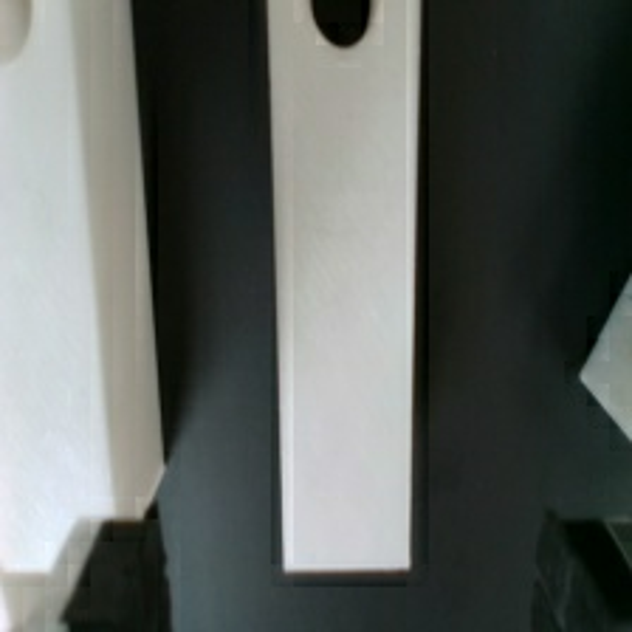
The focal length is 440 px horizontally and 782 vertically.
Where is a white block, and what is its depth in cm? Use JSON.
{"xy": [345, 125], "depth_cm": 9.2}
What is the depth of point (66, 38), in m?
0.092
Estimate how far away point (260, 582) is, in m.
0.143
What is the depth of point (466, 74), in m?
0.118
